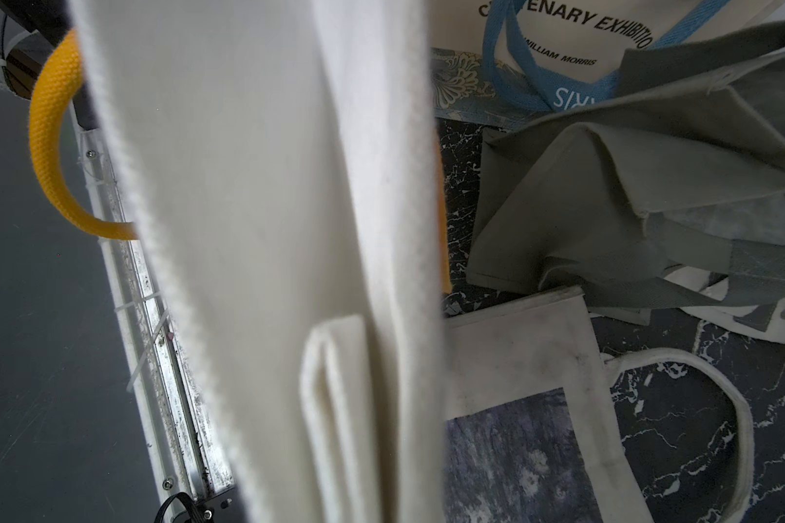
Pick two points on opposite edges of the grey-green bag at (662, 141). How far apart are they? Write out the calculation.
Actual size ≈ 22.6 cm
Edges: (662, 49), (662, 307)
Size in the image = 307 - 49 = 258 px
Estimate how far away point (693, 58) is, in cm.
21.1
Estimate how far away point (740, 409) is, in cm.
40.0
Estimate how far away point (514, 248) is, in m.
0.38
